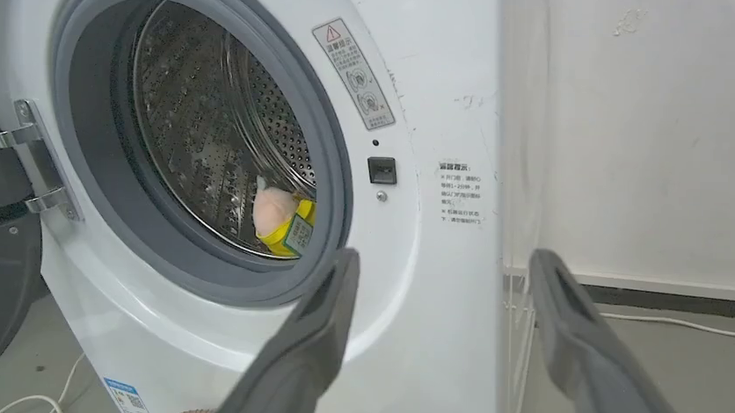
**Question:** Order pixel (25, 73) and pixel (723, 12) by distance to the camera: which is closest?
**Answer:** Pixel (25, 73).

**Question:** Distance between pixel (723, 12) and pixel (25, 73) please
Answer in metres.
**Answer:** 0.890 metres.

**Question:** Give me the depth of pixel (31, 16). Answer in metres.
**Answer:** 0.452 metres.

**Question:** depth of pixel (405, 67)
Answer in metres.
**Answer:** 0.285 metres.

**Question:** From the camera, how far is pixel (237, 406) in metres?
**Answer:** 0.069 metres.

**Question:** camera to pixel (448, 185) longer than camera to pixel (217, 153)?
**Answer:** No.

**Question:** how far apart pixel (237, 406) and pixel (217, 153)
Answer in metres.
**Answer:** 0.554 metres.

